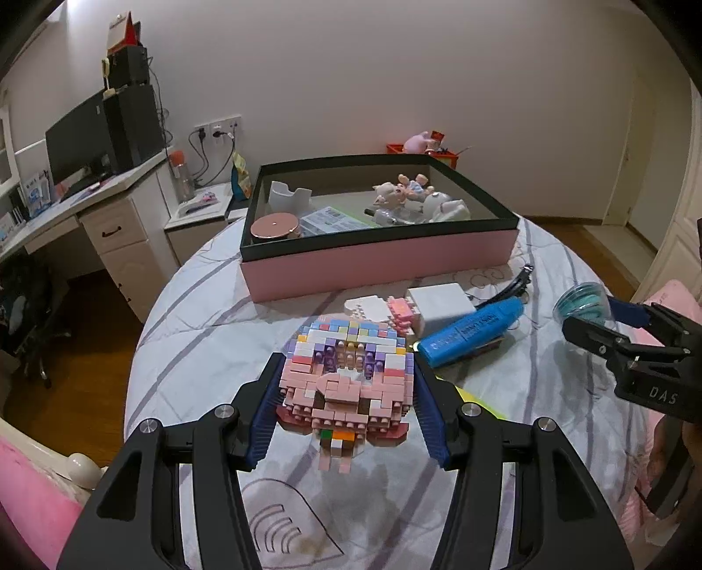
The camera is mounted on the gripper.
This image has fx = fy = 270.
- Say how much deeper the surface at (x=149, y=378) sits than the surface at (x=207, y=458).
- Approximately 11.6 cm.
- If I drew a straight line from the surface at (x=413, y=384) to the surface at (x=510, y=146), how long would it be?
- Approximately 190.8 cm.
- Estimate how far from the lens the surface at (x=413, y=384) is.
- Approximately 10.0 cm.
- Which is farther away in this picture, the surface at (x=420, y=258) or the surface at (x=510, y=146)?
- The surface at (x=510, y=146).
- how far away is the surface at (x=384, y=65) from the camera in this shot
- Approximately 97.4 cm.
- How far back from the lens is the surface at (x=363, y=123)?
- Approximately 117.9 cm.
